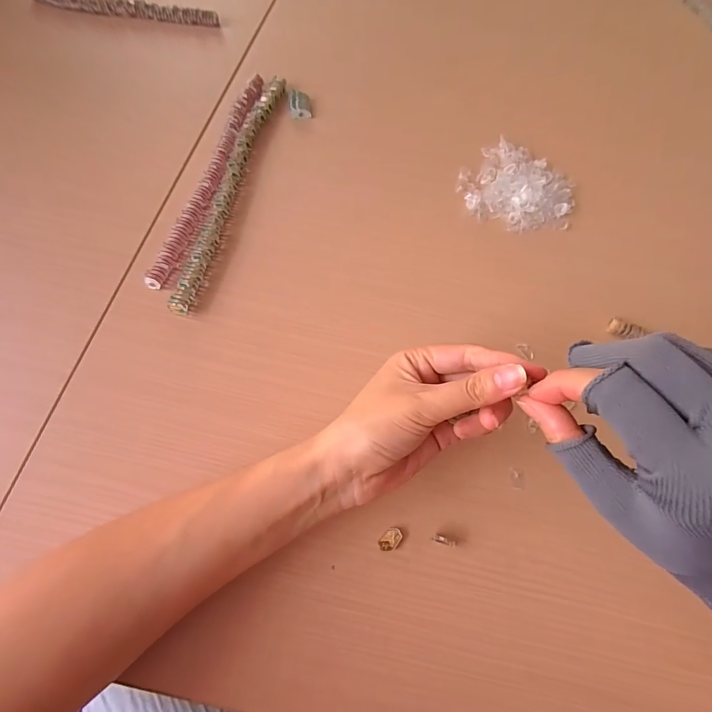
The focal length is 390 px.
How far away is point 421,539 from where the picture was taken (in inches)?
10.13

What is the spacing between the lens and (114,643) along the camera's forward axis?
0.191 m

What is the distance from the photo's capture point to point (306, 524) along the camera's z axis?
22.3cm

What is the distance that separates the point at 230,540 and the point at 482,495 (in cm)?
16.5

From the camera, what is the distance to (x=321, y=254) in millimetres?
350

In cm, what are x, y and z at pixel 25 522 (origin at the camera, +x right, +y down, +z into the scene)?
(-23.0, 11.6, 27.0)

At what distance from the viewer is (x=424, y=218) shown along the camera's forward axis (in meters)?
0.368

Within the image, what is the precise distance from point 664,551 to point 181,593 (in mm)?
231

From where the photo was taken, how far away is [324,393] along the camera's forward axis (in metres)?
0.303

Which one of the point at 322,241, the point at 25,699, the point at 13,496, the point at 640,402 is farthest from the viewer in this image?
the point at 322,241

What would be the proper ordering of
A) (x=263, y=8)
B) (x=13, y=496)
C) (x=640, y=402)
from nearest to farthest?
(x=640, y=402), (x=13, y=496), (x=263, y=8)

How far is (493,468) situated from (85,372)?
311 millimetres

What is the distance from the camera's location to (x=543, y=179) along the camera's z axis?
1.230 ft

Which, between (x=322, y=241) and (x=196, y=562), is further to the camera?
(x=322, y=241)

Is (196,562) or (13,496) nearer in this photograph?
(196,562)

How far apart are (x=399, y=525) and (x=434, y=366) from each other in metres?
0.110

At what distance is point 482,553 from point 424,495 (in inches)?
1.97

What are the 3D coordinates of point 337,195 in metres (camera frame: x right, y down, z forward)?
(-0.017, -0.155, 0.375)

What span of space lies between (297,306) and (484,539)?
8.78 inches

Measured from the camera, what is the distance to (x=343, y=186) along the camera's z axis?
380mm

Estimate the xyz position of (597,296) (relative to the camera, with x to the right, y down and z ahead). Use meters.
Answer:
(0.214, -0.053, 0.343)

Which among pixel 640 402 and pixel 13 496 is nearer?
pixel 640 402

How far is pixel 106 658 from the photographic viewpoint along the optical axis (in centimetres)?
19.4
